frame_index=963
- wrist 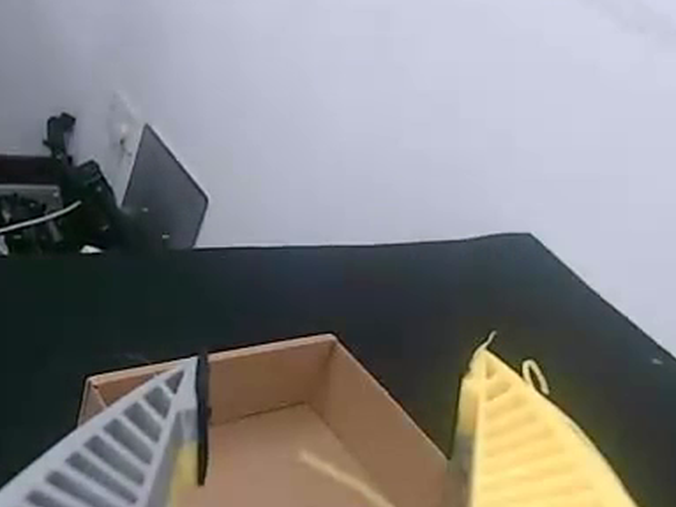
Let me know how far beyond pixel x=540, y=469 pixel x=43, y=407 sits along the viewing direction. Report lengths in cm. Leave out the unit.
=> 32.9
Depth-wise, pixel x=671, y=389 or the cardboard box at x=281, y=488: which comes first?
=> cardboard box at x=281, y=488
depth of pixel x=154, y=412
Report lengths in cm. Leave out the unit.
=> 11.1
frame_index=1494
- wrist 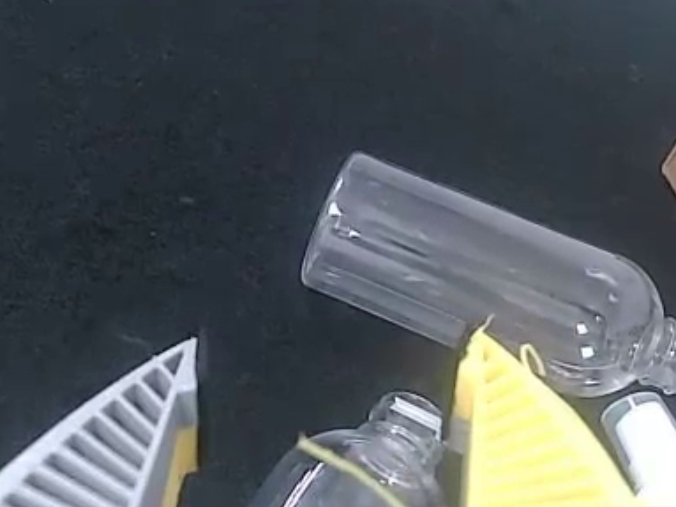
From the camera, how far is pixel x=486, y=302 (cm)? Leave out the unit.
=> 22.9
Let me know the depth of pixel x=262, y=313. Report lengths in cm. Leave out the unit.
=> 24.2
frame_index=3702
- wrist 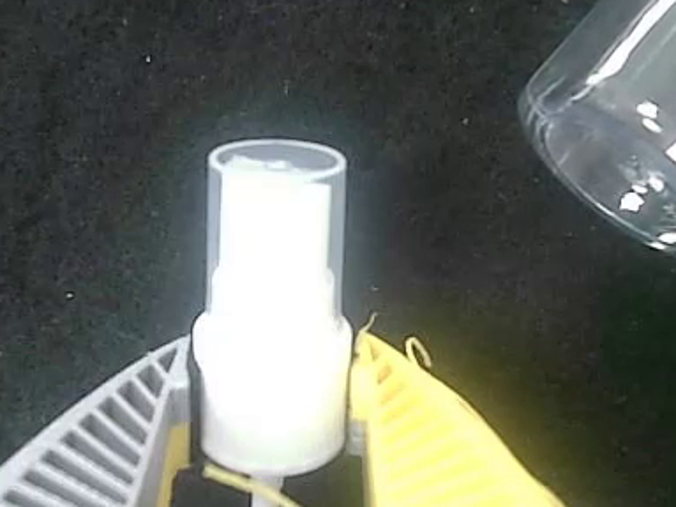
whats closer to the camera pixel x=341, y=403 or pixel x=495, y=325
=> pixel x=341, y=403
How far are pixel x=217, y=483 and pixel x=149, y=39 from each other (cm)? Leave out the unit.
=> 8.4
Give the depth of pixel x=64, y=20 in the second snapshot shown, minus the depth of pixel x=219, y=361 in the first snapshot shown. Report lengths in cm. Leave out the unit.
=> -11.1
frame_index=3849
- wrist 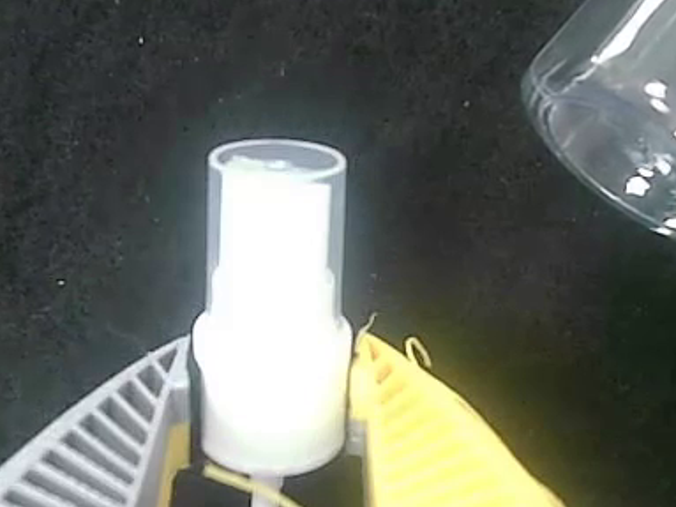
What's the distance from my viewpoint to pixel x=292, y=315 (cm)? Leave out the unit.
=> 11.7
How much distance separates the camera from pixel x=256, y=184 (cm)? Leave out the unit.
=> 11.3
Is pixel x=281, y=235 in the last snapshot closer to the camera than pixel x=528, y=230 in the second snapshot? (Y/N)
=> Y
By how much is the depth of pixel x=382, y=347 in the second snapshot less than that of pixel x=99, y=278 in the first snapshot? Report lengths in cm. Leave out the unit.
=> 30.7
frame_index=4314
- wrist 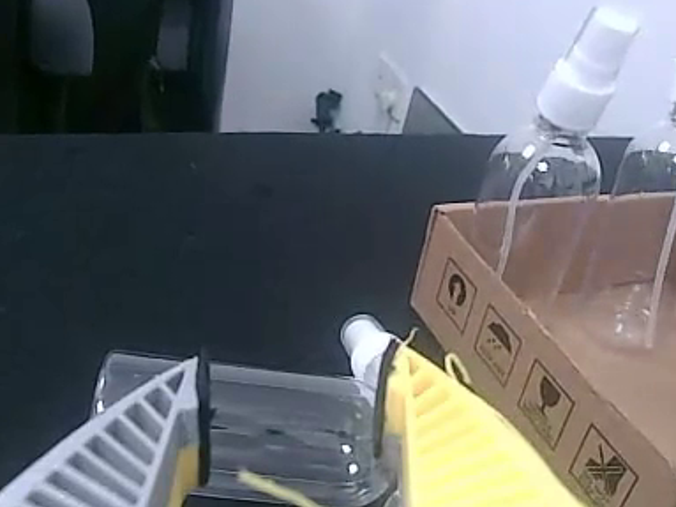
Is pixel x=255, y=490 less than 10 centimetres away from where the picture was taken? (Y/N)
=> N
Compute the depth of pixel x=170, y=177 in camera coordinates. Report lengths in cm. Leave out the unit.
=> 42.3
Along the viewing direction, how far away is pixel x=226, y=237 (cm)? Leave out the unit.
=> 38.6
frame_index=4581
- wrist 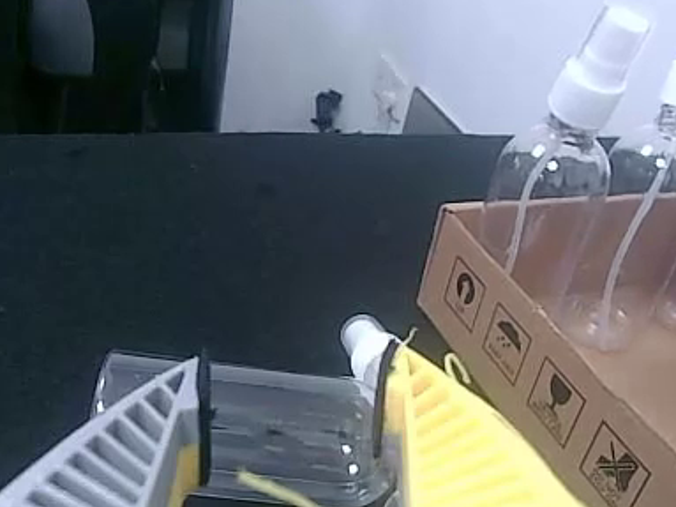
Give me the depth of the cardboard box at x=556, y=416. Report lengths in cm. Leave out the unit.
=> 28.9
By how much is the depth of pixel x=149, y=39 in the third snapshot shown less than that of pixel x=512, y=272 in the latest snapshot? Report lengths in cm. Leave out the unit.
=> 19.0
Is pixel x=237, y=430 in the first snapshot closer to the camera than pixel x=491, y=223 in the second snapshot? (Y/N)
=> N
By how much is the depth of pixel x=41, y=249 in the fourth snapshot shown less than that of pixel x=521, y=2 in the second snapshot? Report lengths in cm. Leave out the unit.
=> 26.3
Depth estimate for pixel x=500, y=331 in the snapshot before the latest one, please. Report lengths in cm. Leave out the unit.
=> 31.4
